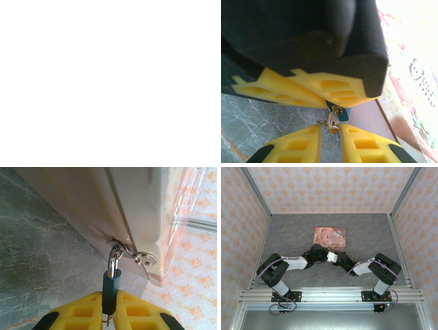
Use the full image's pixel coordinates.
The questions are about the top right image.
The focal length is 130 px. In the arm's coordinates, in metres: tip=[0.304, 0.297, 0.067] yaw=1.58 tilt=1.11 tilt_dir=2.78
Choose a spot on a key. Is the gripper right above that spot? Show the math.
Key: at (333, 121)
Going straight down, the gripper lands at: (331, 130)
Offset right in the image ≈ -0.005 m
Offset up in the image ≈ 0.003 m
Image right, in the arm's axes = (cos(yaw), sin(yaw)) = (cos(1.58), sin(1.58)) = (-0.009, 1.000)
Image up, in the arm's axes = (-sin(yaw), cos(yaw)) = (-1.000, -0.009)
Move = offset right · image right + offset up · image up = -0.005 · (-0.009, 1.000) + 0.003 · (-1.000, -0.009) = (-0.003, -0.005) m
Target = tip + move = (0.304, 0.297) + (-0.003, -0.005) = (0.301, 0.292) m
Length of the move = √((-0.003)² + (-0.005)²) = 0.006 m
Lined up (within 0.02 m)? 0.006 < 0.02, so yes
